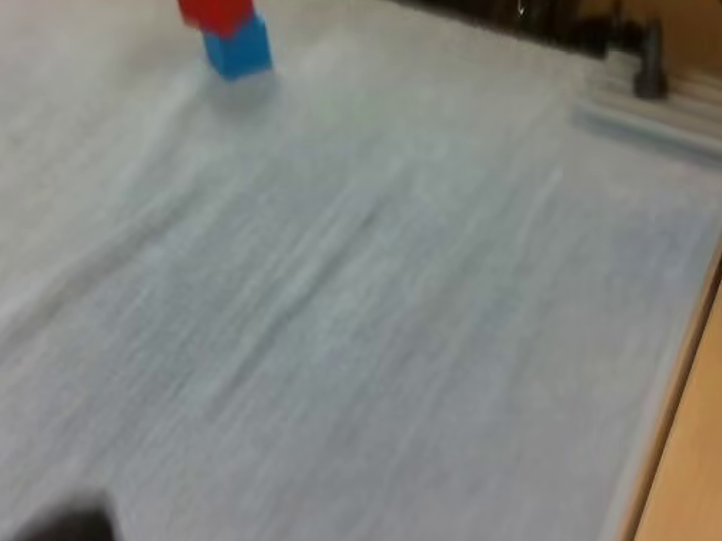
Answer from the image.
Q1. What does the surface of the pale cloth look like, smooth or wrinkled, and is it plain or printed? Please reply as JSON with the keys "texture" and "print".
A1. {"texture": "wrinkled", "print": "plain"}

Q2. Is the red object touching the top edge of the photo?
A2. Yes, it's cut off there.

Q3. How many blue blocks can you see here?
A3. There is one blue block.

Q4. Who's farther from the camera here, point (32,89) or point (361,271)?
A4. point (32,89)

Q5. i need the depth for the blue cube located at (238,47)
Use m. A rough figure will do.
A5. ~0.64 meters

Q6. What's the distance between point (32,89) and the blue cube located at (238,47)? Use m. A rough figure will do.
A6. ~0.15 meters

